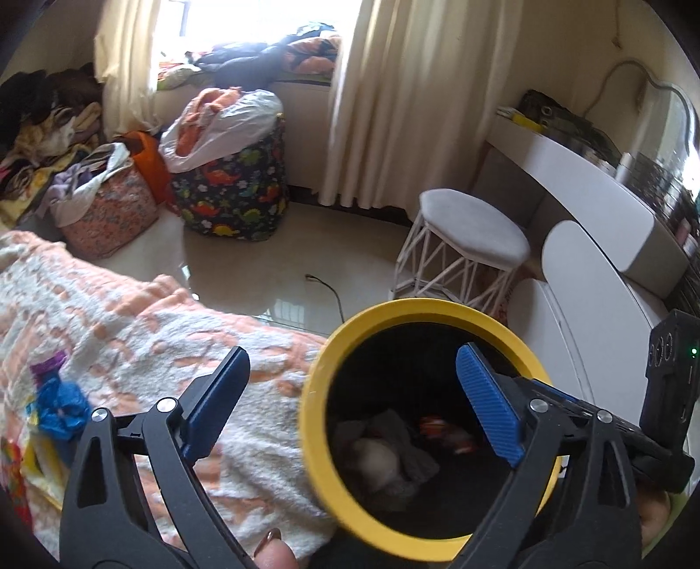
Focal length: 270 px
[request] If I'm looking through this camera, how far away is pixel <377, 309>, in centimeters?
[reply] 27.5 cm
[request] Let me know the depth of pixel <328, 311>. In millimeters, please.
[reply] 941 mm
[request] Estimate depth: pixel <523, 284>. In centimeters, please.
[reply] 65.5 cm
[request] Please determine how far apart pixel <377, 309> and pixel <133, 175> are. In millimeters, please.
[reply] 1347 mm
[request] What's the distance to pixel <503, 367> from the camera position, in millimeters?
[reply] 277 mm
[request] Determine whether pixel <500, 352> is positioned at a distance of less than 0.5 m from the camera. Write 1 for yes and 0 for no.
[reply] 1
